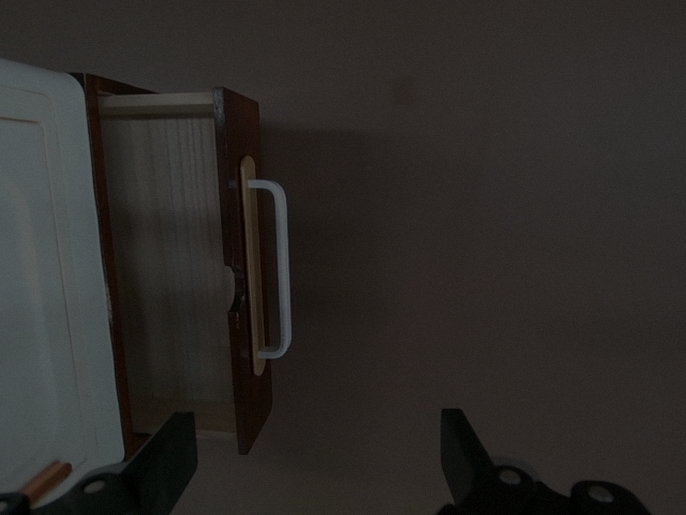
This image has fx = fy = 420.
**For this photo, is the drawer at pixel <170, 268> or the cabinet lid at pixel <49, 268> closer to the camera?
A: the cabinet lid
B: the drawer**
A

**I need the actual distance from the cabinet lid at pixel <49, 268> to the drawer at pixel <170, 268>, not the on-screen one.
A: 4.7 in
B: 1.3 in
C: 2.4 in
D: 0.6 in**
A

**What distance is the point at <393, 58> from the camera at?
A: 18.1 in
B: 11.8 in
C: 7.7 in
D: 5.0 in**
A

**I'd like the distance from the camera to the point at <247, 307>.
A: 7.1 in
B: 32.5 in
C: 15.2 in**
C

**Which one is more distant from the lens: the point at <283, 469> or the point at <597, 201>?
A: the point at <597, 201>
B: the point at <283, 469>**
B

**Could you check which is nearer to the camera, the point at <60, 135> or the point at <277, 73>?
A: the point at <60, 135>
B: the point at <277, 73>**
A

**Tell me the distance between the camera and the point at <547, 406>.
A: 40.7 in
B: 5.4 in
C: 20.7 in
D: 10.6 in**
C

